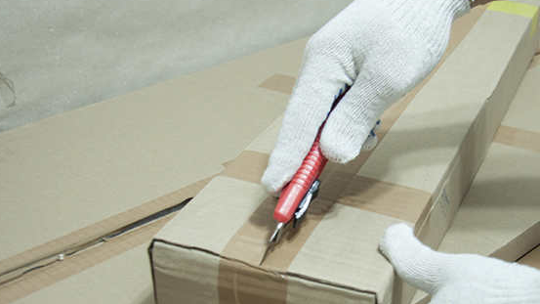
the red utility knife depth value	63.3 centimetres
measured depth of the small cardboard box at (344,214)	66.1 centimetres
